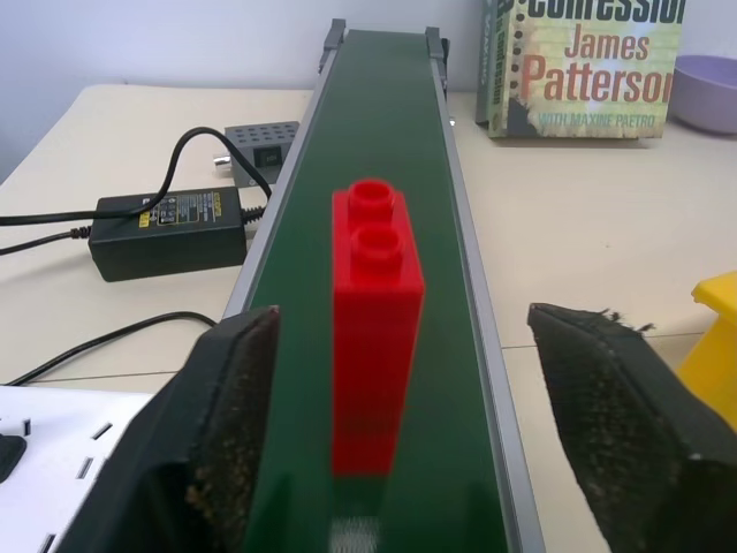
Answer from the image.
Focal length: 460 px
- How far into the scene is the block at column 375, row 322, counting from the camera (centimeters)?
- 8.6 cm
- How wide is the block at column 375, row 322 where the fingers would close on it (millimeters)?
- 16 mm
